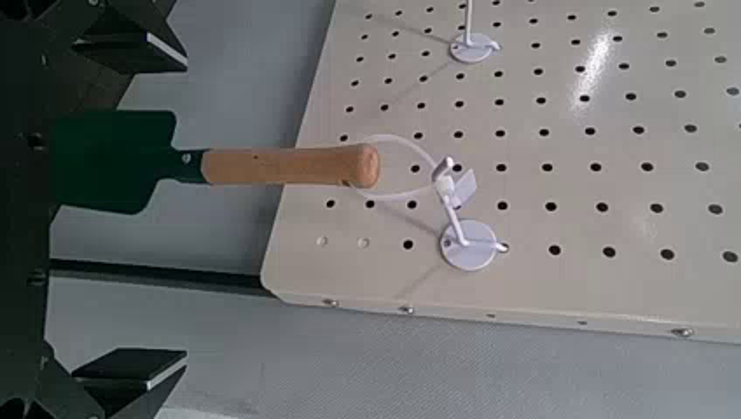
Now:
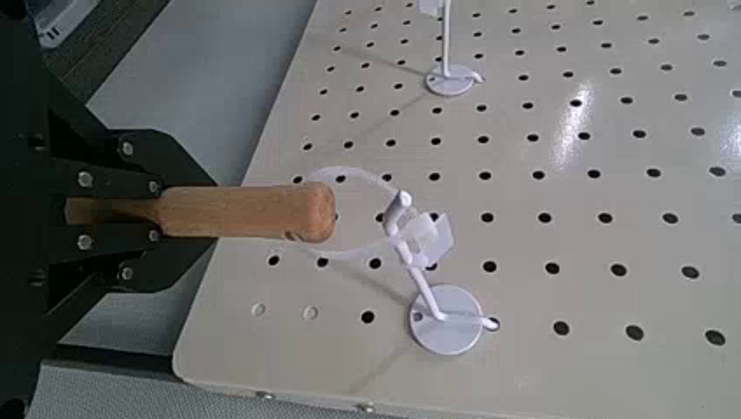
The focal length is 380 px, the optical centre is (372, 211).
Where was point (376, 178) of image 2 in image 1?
[410, 136]
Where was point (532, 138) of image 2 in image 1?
[540, 101]
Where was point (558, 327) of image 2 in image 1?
[552, 249]
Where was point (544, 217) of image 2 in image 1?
[546, 167]
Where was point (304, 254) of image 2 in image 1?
[355, 197]
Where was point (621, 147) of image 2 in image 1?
[614, 108]
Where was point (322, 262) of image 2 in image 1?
[370, 204]
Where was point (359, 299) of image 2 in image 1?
[400, 231]
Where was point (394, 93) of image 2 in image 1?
[422, 60]
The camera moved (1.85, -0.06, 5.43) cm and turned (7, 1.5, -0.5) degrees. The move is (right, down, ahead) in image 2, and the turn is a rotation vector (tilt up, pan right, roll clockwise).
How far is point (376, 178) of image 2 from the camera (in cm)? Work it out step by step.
In image 1: (410, 136)
Lens distortion: small
With the camera's turn undone = (410, 136) rotated by (-7, -1.5, 0.5) degrees = (400, 184)
Parallax in x = 400 - 376 = 24 px
Pixels from centre = 400 - 372 = 28 px
Depth = (focal length * move right - pixels from centre * move ahead) / parallax = (380 * 1.85 - 28 * 5.43) / 24 = (703 - 152.04) / 24 = 550.96 / 24 = 23.0 cm
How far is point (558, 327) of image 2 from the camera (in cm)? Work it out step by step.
In image 1: (552, 249)
Lens distortion: small
With the camera's turn undone = (552, 249) rotated by (-7, -1.5, 0.5) degrees = (543, 298)
Parallax in y = 298 - 327 = -29 px
Pixels from centre = 298 - 211 = 87 px
Depth = (focal length * move down - pixels from centre * move ahead) / parallax = (380 * (-0.06) - 87 * 5.43) / (-29) = (-22.8 - 472.41) / (-29) = -495.21 / (-29) = 17.1 cm
